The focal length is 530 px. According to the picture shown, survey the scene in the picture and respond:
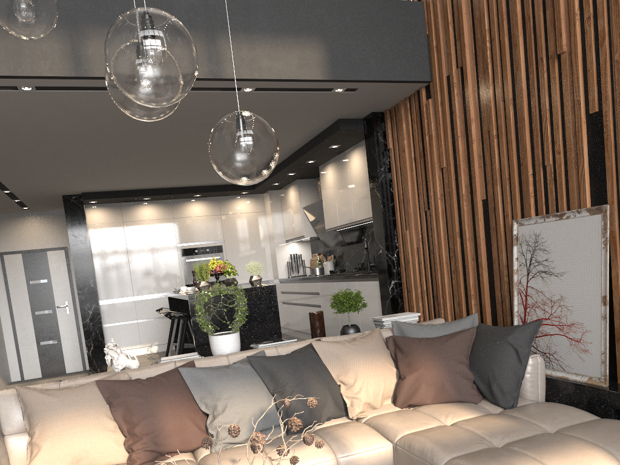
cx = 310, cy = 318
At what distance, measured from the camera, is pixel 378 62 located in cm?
404

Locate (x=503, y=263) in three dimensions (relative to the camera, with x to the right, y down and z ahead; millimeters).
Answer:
(1352, -389, 3705)

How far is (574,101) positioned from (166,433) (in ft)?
9.57

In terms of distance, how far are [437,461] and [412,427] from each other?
16.9 inches

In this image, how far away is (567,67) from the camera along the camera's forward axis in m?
3.00

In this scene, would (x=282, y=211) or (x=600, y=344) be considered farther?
(x=282, y=211)

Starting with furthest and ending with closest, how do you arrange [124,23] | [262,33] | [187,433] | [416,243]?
[416,243] → [262,33] → [187,433] → [124,23]

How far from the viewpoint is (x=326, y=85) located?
403cm

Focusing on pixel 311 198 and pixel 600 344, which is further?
pixel 311 198

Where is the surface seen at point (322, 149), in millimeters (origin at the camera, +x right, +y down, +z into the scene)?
(135, -1850, 5784)

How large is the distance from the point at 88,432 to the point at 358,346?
163 cm

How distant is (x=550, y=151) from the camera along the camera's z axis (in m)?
3.21

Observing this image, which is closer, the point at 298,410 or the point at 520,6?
the point at 298,410

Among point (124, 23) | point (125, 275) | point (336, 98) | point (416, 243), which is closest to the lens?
point (124, 23)

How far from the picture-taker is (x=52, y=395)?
2803 millimetres

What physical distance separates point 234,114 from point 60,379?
24.8 ft

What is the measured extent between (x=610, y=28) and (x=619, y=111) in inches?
17.2

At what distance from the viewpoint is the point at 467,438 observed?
257cm

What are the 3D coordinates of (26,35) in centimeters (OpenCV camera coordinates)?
(-83, -83, 155)

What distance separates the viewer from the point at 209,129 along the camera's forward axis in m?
4.88

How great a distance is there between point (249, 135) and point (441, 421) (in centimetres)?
194

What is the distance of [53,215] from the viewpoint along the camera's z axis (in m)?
8.54

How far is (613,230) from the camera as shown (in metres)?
2.88
